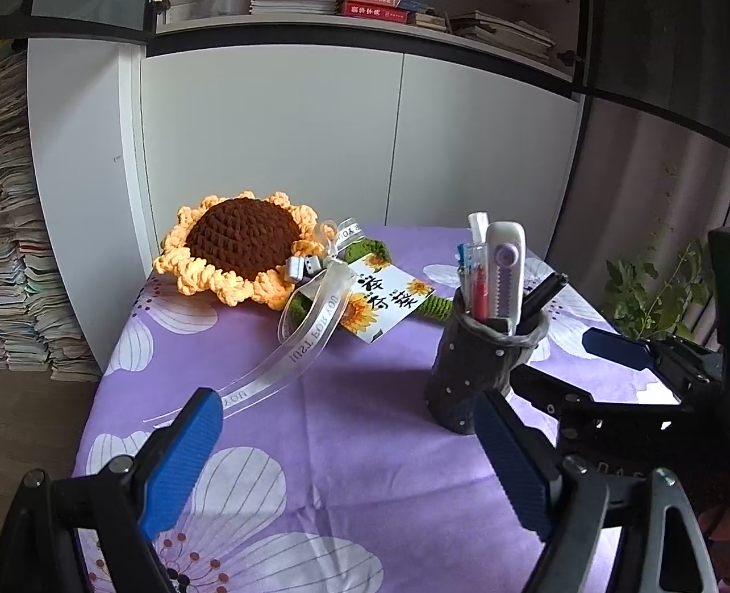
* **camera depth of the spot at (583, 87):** 0.662 m
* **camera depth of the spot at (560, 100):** 0.693 m
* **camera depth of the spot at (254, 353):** 0.297 m
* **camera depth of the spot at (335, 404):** 0.261 m
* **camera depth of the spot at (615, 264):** 0.758 m
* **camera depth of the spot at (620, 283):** 0.569 m
